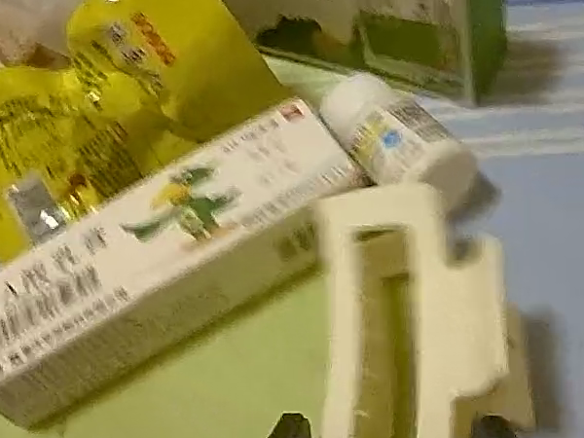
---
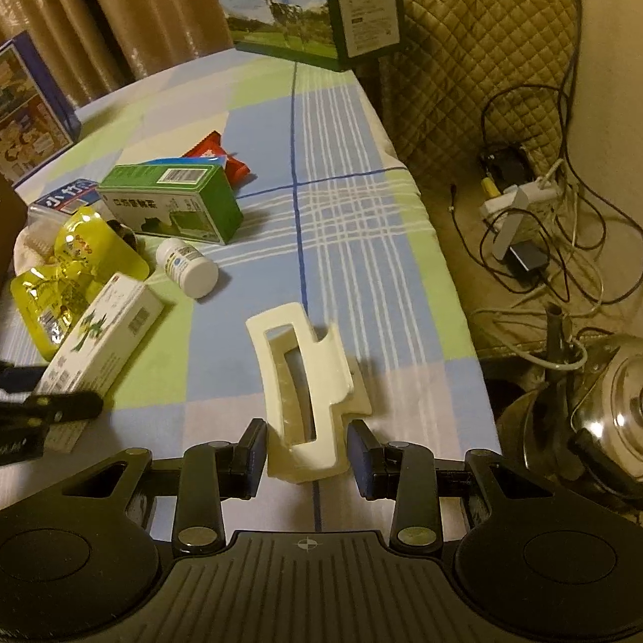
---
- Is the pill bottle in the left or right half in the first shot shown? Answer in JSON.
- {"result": "right"}
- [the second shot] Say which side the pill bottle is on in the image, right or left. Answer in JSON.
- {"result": "left"}
